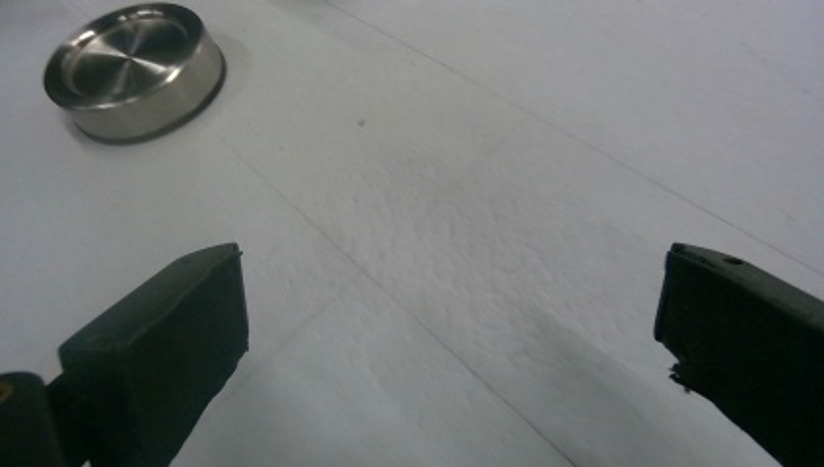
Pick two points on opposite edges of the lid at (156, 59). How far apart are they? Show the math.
Actual span: about 6.8 cm
Edge pixels: (68, 116), (205, 28)
Span in pixels = sqrt((205 - 68)^2 + (116 - 28)^2) = 163 px
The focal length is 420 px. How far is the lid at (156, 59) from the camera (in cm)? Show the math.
Distance from the camera = focal length * actual span / span in pixels = 420 * 6.8 / 163 = 17.5 cm
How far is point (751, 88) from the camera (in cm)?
17.1
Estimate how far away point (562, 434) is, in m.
0.116
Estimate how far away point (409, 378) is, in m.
0.127
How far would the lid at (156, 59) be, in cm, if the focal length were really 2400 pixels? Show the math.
Distance from the camera = focal length * actual span / span in pixels = 2400 * 6.8 / 163 = 100.1 cm
